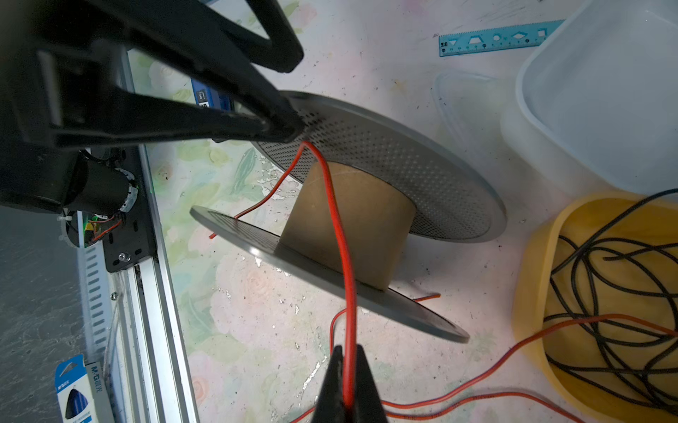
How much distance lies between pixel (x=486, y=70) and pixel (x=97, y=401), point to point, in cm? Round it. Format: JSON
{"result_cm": 61}
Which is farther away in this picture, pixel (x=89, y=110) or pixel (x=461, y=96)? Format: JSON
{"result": "pixel (x=461, y=96)"}
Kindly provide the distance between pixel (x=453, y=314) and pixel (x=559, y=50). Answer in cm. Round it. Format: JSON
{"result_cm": 29}
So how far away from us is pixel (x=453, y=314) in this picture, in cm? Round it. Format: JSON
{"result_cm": 26}
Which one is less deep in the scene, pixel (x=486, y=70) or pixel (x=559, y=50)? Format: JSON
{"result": "pixel (x=559, y=50)"}
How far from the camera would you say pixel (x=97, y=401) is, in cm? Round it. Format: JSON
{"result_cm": 28}
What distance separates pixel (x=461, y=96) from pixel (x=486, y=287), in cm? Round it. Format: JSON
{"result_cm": 22}
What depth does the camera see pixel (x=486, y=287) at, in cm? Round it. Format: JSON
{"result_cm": 26}
